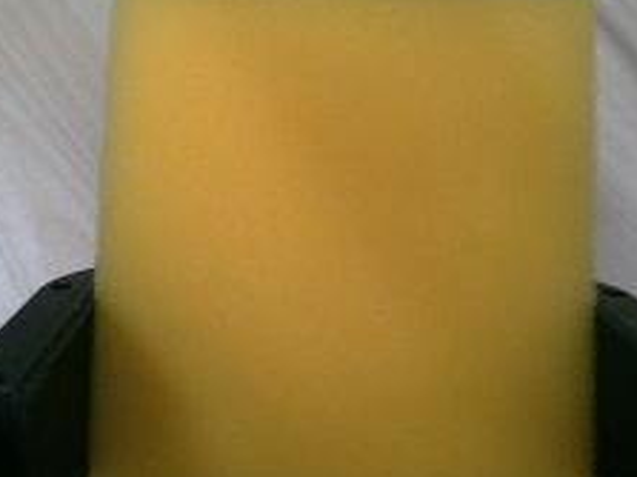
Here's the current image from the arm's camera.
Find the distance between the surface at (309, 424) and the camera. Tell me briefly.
The camera is 8.0 cm from the surface at (309, 424).
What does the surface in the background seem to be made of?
It looks like pale wood or a wood-grain laminate.
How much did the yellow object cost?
Can't tell from the photo.
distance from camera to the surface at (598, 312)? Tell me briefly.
Somewhere near 8.7 cm.
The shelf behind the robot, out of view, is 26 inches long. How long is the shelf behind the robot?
The shelf is 26 inches long.
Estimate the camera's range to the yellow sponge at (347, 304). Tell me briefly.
Approximately 8.2 cm.
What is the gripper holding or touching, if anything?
It seems to be holding a large yellow block between its black jaws.
